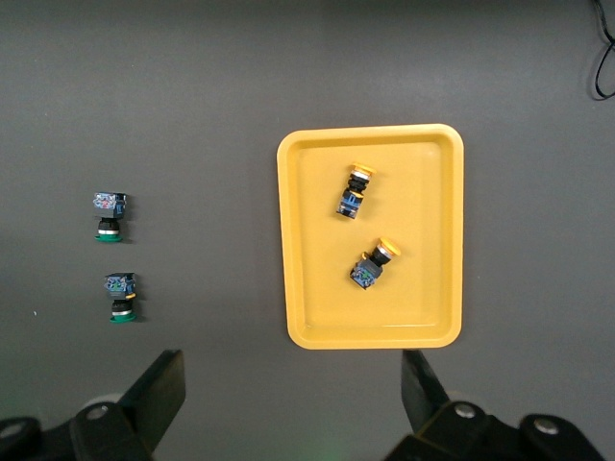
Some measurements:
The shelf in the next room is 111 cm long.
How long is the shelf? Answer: 111 cm
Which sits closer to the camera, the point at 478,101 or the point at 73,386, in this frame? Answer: The point at 478,101.
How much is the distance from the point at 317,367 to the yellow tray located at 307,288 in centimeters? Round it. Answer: ~14 cm.
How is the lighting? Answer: Dim but clear enough
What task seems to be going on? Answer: Sorting small objects into a tray
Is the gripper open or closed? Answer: The gripper is open.
